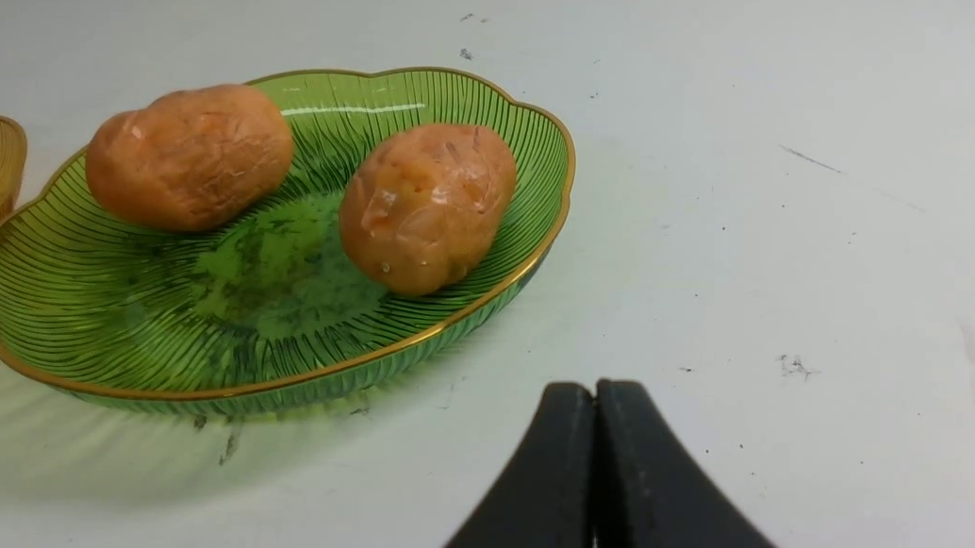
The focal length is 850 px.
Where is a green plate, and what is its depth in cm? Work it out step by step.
Position in the image: (87, 311)
Edge pixels: (1, 359), (569, 133)
Size in pixels = sqrt((569 - 1)^2 + (359 - 133)^2) = 611 px
Physical size ≈ 23.0 cm
Depth = focal length * physical size / size in pixels = 850 * 23.0 / 611 = 32.0 cm
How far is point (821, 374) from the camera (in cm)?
32.7
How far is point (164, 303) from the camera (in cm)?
35.9
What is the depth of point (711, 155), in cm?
45.3
